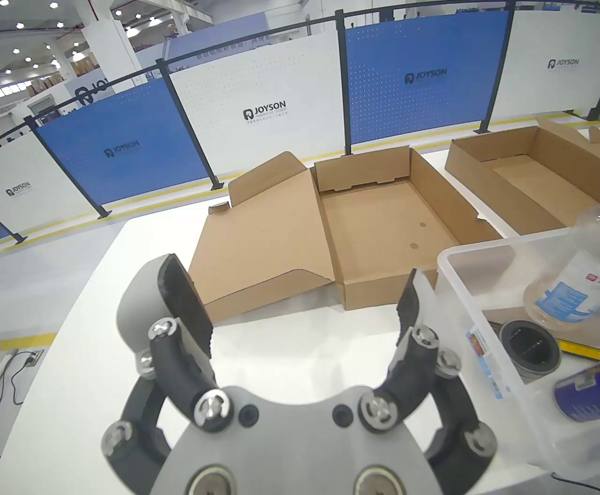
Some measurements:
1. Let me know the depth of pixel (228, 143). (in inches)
88.4 in
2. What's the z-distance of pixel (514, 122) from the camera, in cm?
217.8 cm
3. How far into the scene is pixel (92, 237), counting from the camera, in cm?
225.8 cm
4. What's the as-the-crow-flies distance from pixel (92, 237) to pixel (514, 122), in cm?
463.5 cm
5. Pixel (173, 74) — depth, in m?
1.804 m
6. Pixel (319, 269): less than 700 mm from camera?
yes
